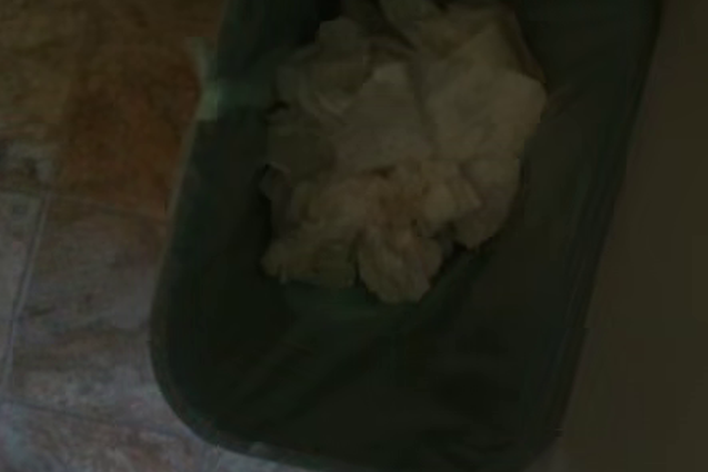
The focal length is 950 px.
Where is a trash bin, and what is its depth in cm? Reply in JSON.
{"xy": [445, 386], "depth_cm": 68.5}
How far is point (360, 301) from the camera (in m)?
0.817
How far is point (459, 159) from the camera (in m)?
0.772
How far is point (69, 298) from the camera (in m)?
0.962
